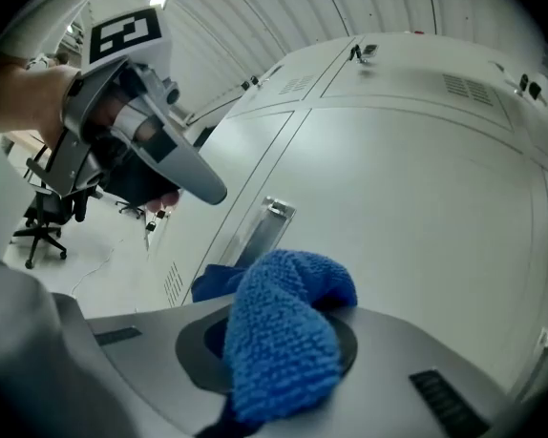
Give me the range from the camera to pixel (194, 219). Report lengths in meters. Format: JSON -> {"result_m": 0.228}
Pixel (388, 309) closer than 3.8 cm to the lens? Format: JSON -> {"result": false}
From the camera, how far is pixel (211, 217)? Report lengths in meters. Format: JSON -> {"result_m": 0.200}
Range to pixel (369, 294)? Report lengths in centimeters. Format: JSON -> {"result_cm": 7.9}
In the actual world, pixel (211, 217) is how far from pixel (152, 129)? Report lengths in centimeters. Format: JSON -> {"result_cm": 14.6}
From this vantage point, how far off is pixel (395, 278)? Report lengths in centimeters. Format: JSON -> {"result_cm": 7.4}
